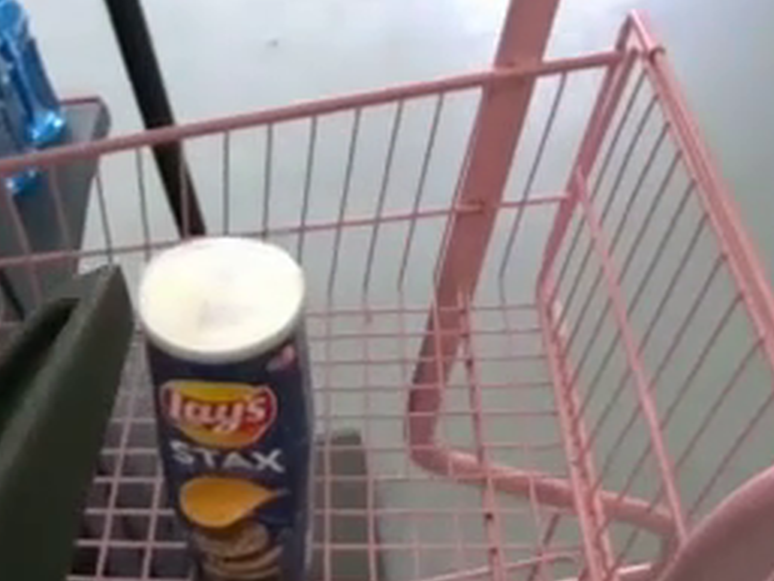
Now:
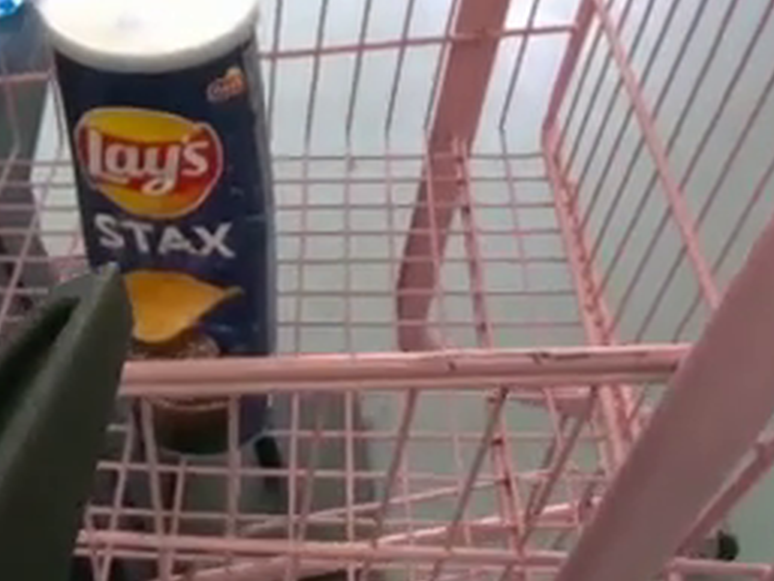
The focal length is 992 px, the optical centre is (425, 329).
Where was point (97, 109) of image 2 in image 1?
[179, 380]
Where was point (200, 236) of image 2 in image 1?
[256, 458]
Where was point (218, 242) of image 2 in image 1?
[270, 461]
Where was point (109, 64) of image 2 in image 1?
[192, 357]
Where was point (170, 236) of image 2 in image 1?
[232, 458]
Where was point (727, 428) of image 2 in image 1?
out of view
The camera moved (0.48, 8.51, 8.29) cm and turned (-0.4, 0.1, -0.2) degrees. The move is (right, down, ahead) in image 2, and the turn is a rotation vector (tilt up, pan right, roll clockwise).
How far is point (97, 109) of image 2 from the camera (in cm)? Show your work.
Match in image 1: (179, 380)
Lens distortion: small
Corrected for the turn = (179, 380) rotated by (0.4, -0.1, 0.2) degrees = (177, 372)
Shift in y = 372 − 109 = 263 px
Pixels from centre = 372 − 329 = 43 px
Depth = (focal length × move down − pixels from centre × move ahead) ÷ shift = (992 × 8.51 − 43 × 8.29) ÷ 263 = (8441.92 − 356.47) ÷ 263 = 8085.45 ÷ 263 = 30.7 cm
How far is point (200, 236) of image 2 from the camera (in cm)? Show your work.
Match in image 1: (256, 458)
Lens distortion: small
Corrected for the turn = (256, 458) rotated by (0.4, -0.1, 0.2) degrees = (254, 450)
Shift in y = 450 − 236 = 214 px
Pixels from centre = 450 − 329 = 121 px
Depth = (focal length × move down − pixels from centre × move ahead) ÷ shift = (992 × 8.51 − 121 × 8.29) ÷ 214 = (8441.92 − 1003.09) ÷ 214 = 7438.83 ÷ 214 = 34.8 cm
